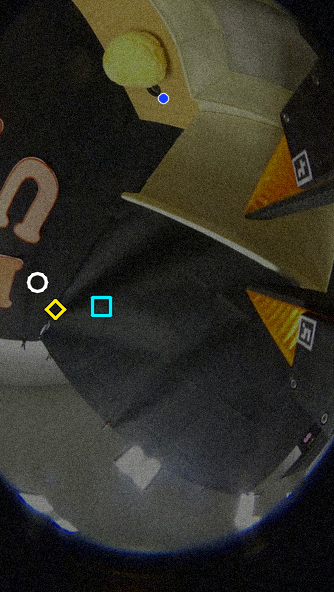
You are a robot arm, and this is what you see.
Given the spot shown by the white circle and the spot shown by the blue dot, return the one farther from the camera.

The spot shown by the white circle

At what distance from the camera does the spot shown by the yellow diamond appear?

1044 mm

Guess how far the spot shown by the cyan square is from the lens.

927 mm

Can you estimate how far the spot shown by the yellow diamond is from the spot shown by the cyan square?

417 mm

